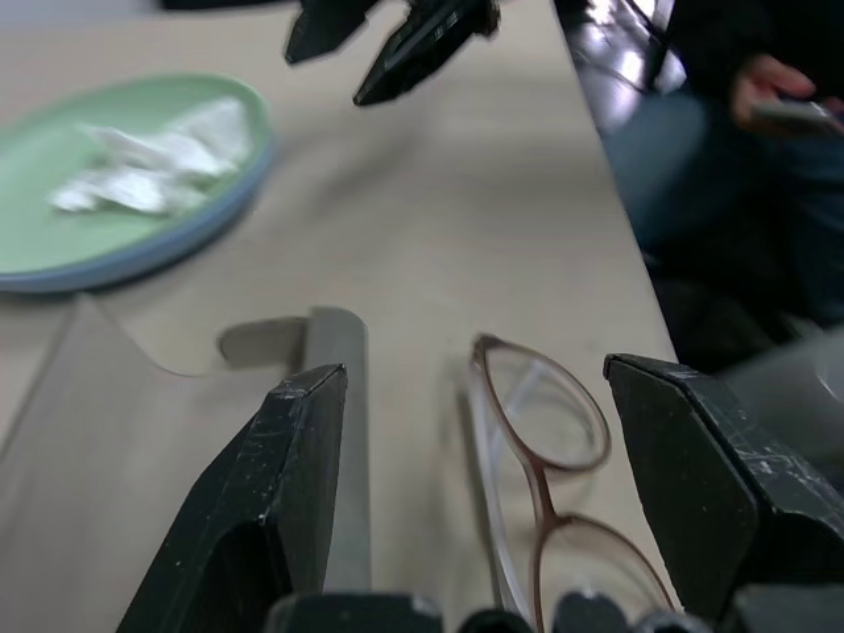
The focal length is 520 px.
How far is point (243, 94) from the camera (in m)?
0.33
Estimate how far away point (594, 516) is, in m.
0.17
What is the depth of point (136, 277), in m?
0.26
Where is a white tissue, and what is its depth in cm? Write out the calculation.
Position in the image: (160, 174)
Edge pixels: (67, 182), (250, 144)
Apparent size = √((250 - 67)² + (182 - 144)²) = 187 px
Real size ≈ 11.7 cm
Depth = focal length · real size / apparent size = 520 · 11.7 / 187 = 32.5 cm
